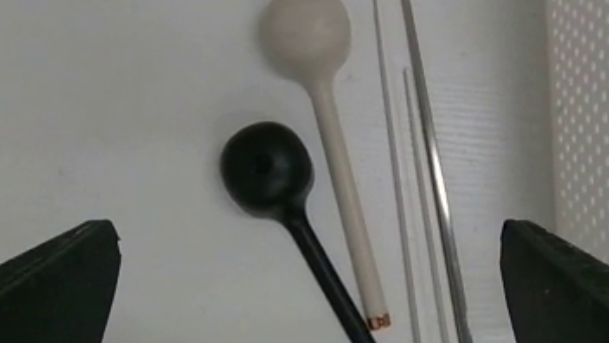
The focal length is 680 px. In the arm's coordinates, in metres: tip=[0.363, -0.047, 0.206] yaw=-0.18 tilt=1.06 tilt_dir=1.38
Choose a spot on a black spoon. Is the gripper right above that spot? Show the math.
Black spoon: pixel (265, 160)
Where the gripper would land: (313, 261)
Gap right in the picture ≈ -0.022 m
Gap up in the picture ≈ 0.047 m
Picture right, in the arm's axes = (cos(yaw), sin(yaw)) = (cos(-0.18), sin(-0.18)) = (0.984, -0.179)
Picture up, in the arm's axes = (-sin(yaw), cos(yaw)) = (0.179, 0.984)
Move = gap right × picture right + gap up × picture up = -0.022 × (0.984, -0.179) + 0.047 × (0.179, 0.984) = (-0.013, 0.050) m
New position = tip + move = (0.363, -0.047) + (-0.013, 0.050) = (0.350, 0.003) m
Distance to move = √((-0.013)² + 0.050²) = 0.052 m
Lined up (within 0.02 m)? 0.052 ≥ 0.02, so no
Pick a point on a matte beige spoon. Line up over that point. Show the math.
Matte beige spoon: pixel (303, 30)
Where the gripper would land: (313, 261)
Gap right in the picture ≈ -0.004 m
Gap up in the picture ≈ 0.110 m
Picture right, in the arm's axes = (cos(yaw), sin(yaw)) = (cos(-0.18), sin(-0.18)) = (0.984, -0.179)
Picture up, in the arm's axes = (-sin(yaw), cos(yaw)) = (0.179, 0.984)
Move = gap right × picture right + gap up × picture up = -0.004 × (0.984, -0.179) + 0.110 × (0.179, 0.984) = (0.016, 0.109) m
New position = tip + move = (0.363, -0.047) + (0.016, 0.109) = (0.379, 0.062) m
Distance to move = √(0.016² + 0.109²) = 0.110 m
Lined up already (within 0.02 m)? 0.110 ≥ 0.02, so no
